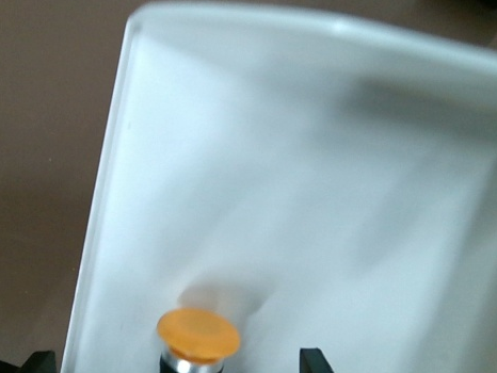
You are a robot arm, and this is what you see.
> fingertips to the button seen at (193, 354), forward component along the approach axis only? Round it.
6 cm
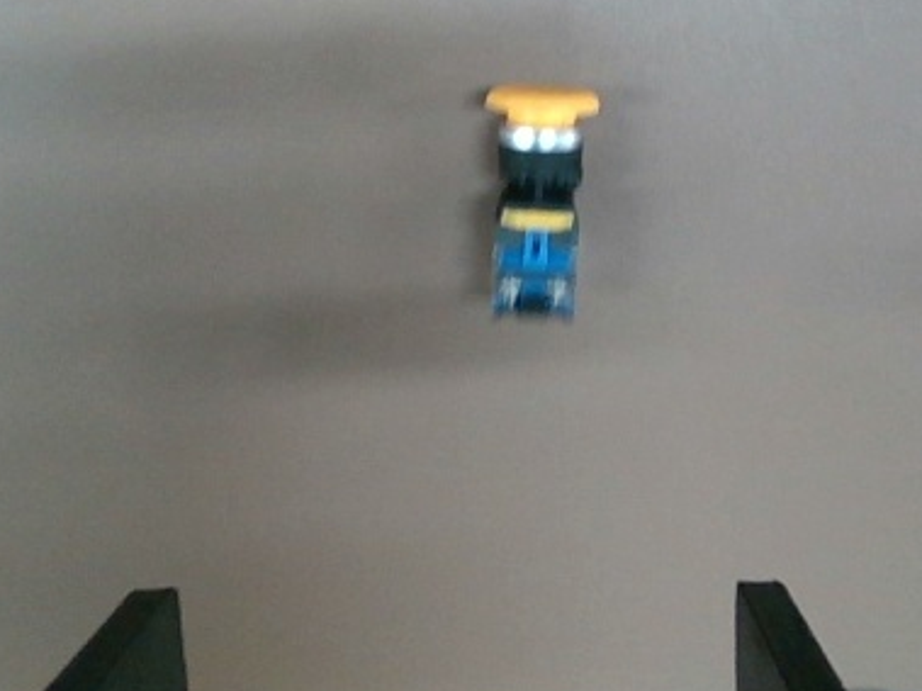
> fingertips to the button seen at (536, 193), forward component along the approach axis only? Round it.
16 cm
